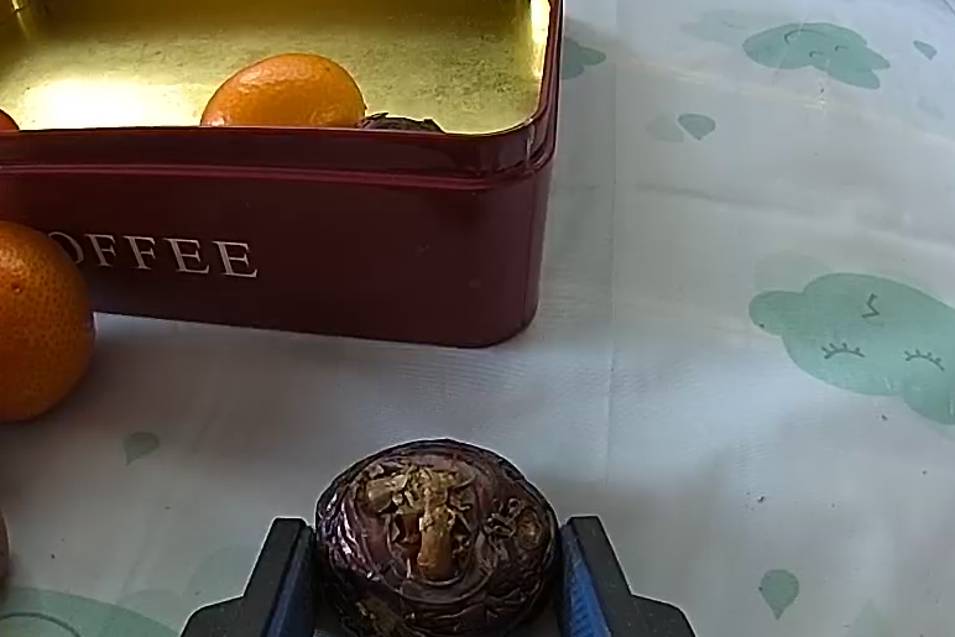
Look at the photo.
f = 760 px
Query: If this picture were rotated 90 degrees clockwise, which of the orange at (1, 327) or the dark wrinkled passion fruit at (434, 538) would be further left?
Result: the dark wrinkled passion fruit
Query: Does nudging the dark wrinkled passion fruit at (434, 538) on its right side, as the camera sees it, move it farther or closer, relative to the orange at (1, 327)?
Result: closer
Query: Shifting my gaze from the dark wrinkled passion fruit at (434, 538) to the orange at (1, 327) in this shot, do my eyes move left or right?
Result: left
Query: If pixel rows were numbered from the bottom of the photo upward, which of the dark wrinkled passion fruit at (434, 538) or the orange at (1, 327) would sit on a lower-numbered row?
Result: the dark wrinkled passion fruit
